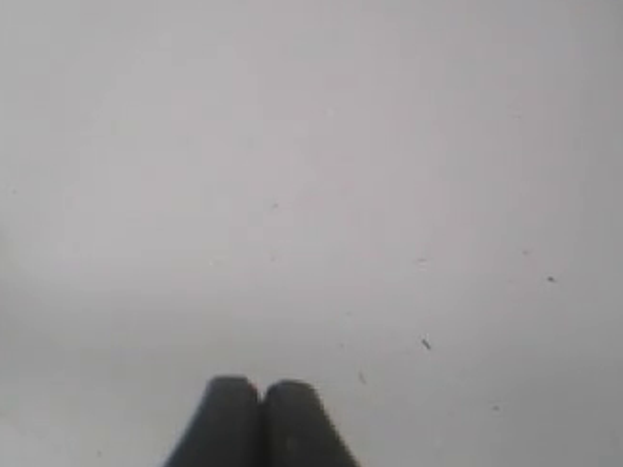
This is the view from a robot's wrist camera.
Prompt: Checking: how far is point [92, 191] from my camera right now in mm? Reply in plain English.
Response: Maybe 428 mm.

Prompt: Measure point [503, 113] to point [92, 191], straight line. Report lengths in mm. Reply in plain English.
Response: Just about 246 mm.

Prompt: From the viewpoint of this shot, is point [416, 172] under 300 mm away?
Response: no

